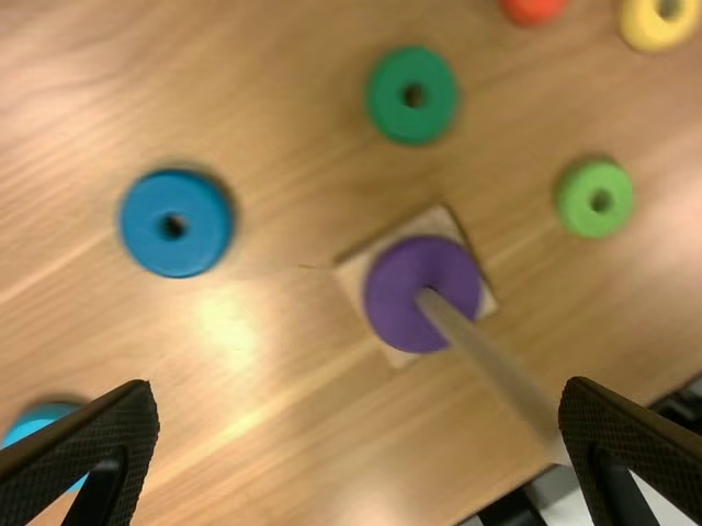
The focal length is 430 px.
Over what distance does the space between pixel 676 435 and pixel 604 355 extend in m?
0.32

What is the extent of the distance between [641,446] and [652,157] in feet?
1.05

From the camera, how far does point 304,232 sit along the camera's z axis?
287mm

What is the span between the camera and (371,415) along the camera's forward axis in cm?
32.4

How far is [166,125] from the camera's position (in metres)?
0.26

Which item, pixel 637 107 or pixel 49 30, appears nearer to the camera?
pixel 49 30

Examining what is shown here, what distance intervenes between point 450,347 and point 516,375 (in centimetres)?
16.6

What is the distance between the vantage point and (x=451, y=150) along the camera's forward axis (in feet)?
0.94

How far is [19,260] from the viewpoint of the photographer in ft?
0.87

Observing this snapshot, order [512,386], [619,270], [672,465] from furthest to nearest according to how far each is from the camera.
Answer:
[619,270], [512,386], [672,465]

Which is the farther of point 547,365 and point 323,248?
point 547,365

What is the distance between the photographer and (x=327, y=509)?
33.7 centimetres

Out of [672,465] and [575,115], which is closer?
[672,465]

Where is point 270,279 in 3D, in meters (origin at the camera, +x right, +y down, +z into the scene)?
(-0.057, 0.013, 0.291)

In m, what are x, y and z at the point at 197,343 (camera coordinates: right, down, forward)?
(-0.107, 0.057, 0.293)

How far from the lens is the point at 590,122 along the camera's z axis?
297mm

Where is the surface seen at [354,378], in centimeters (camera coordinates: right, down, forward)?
(0.0, 8.7, 31.5)

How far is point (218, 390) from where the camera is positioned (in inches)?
11.93

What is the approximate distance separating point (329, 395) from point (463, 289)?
12.6 cm

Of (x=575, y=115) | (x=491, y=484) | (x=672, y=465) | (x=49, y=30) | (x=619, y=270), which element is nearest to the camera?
(x=672, y=465)

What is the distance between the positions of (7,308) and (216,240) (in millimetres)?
145

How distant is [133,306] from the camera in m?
0.28

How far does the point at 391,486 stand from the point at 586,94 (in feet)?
1.07
